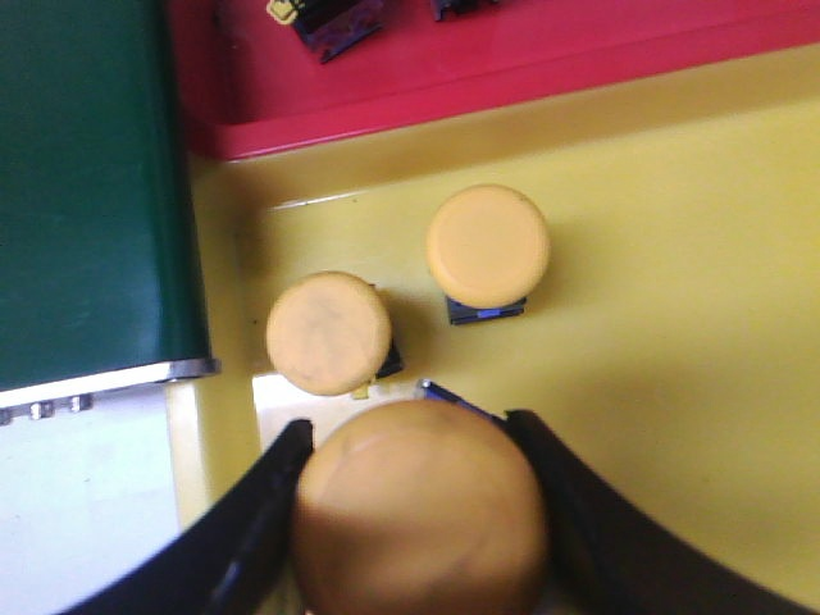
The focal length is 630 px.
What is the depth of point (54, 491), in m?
0.271
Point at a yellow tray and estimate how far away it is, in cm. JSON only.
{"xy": [664, 342], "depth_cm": 25.8}
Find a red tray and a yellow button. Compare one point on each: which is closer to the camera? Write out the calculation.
Red tray: pixel (258, 92), depth ≈ 28.3 cm
Yellow button: pixel (488, 240), depth ≈ 19.1 cm
Depths: 19.1 < 28.3
Answer: yellow button
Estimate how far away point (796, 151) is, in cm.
26.5
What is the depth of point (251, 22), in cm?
28.8
